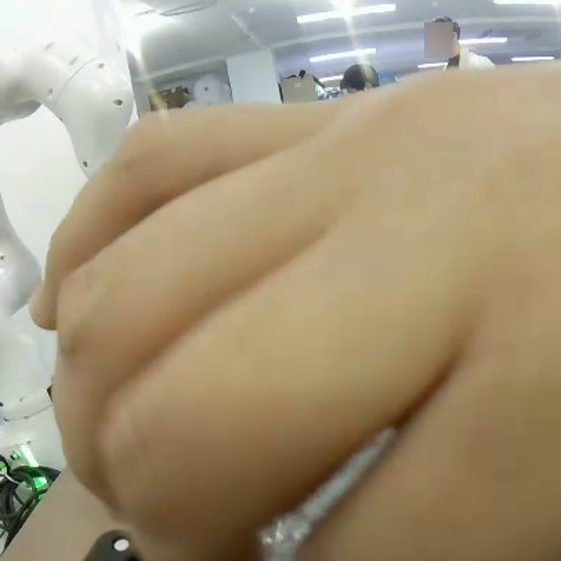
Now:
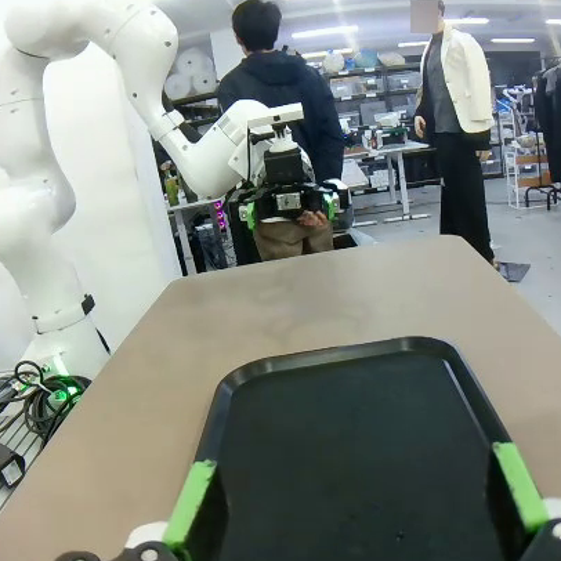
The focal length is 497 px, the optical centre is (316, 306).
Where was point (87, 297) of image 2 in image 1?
[53, 383]
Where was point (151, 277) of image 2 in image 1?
hidden
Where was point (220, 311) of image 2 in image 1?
hidden
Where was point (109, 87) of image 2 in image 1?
hidden
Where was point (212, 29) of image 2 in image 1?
[227, 55]
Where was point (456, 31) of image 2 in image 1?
[473, 53]
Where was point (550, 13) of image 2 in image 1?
out of view
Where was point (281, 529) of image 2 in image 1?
out of view
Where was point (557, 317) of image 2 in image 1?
out of view
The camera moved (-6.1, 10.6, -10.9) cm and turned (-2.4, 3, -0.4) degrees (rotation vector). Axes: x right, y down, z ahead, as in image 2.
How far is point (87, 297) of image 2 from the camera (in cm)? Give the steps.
In image 1: (53, 383)
Lens distortion: too large to triangulate
Depth ≈ 83.9 cm
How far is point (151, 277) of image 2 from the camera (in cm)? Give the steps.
In image 1: hidden, so can't triangulate
Depth ≈ 187.6 cm
